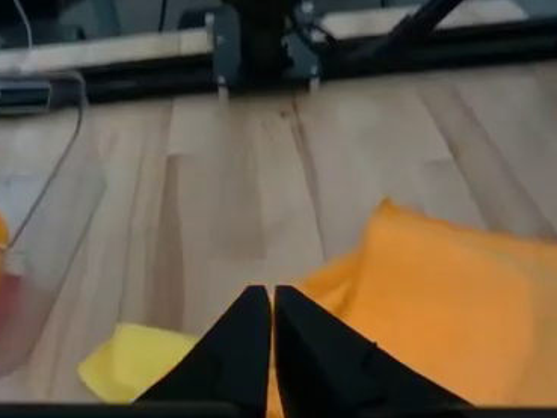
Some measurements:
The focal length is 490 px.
[request] Is the surface at column 53, row 77 nearer than 90 centimeters to the camera or not? Write 1 for yes and 0 for no.
[reply] 1
[request] Please identify which of the surface at column 162, row 132 and the surface at column 27, row 218 is nearest the camera.
[reply] the surface at column 27, row 218
[request] Tell me the distance between the camera and the surface at column 492, row 328.
[reply] 27.6 centimeters
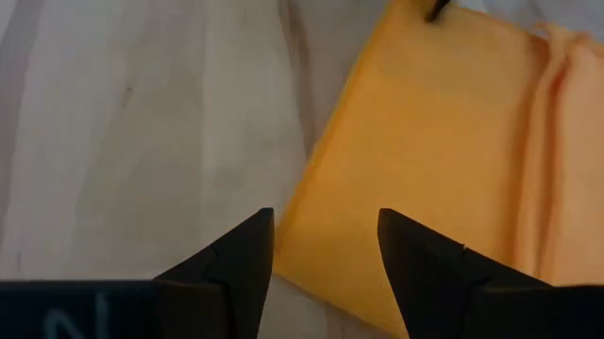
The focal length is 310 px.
[request] Is the surface at column 295, row 109 nearer than 40 centimeters to the camera or not? Write 1 for yes and 0 for no.
[reply] 1
[request] Please identify which of the surface at column 352, row 58 and the surface at column 300, row 142 is nearest the camera.
[reply] the surface at column 300, row 142
[request] Tell me the distance between the camera and the surface at column 42, row 235.
[reply] 10.7 centimeters
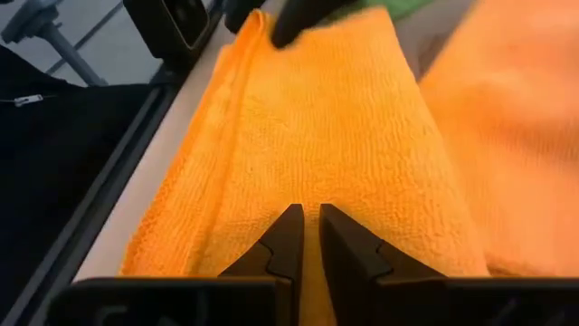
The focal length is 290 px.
[request] Is the surface at column 319, row 72 nearer than 30 centimeters to the camera or not? Write 1 for yes and 0 for no.
[reply] 1
[request] Tell me the distance between the camera and the surface at column 535, row 266.
[reply] 9.4 centimeters
